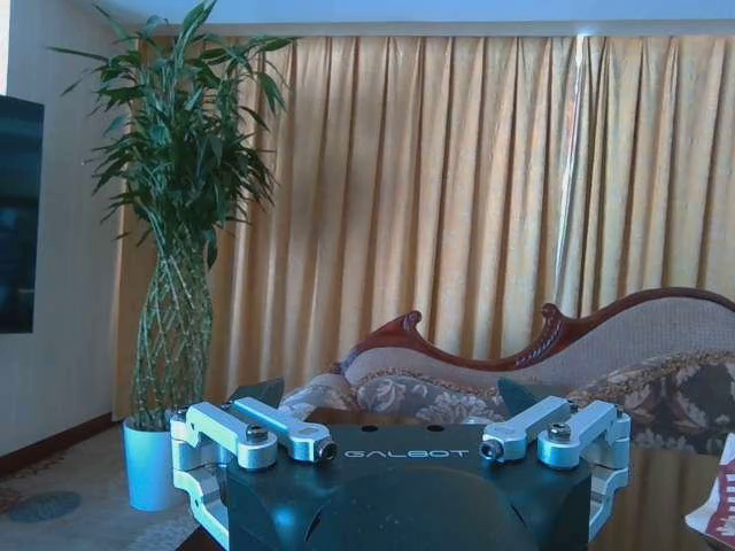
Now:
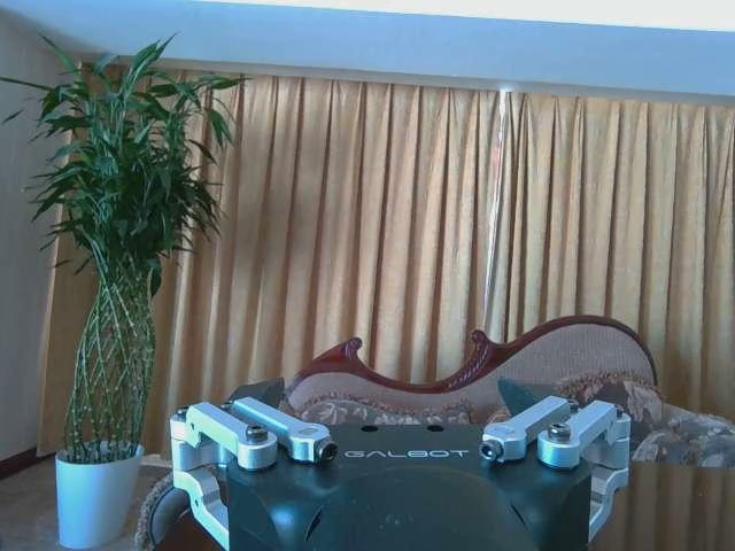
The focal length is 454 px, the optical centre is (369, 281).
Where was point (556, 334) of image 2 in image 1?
[641, 309]
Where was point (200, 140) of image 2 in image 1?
[253, 107]
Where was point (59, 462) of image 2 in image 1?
[126, 428]
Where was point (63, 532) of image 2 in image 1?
[133, 494]
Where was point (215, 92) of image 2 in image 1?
[267, 55]
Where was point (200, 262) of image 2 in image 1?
[256, 233]
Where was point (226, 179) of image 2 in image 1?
[280, 148]
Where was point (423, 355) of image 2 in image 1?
[487, 330]
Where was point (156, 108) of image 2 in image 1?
[208, 76]
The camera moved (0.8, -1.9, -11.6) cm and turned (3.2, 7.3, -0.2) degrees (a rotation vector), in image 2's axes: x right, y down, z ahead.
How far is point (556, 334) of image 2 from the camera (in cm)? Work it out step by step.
In image 1: (641, 309)
Lens distortion: small
Corrected for the turn = (641, 309) rotated by (-3.2, -7.3, 0.2) degrees = (569, 333)
Shift in x = 569 - 556 = 13 px
Pixels from centre = 569 - 369 = 200 px
Depth = (focal length · move right - pixels from centre · move ahead) / shift = (454 · 0.8 - 200 · (-11.6)) / 13 = (363.2 - (-2320)) / 13 = 2683.2 / 13 = 206.4 cm
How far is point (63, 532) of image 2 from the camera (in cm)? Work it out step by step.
In image 1: (133, 494)
Lens distortion: small
Corrected for the turn = (133, 494) rotated by (-3.2, -7.3, 0.2) degrees = (44, 544)
Shift in x = 44 - 63 = -19 px
Pixels from centre = 44 - 369 = -325 px
Depth = (focal length · move right - pixels from centre · move ahead) / shift = (454 · 0.8 - (-325) · (-11.6)) / (-19) = (363.2 - 3770) / (-19) = -3406.8 / (-19) = 179.3 cm
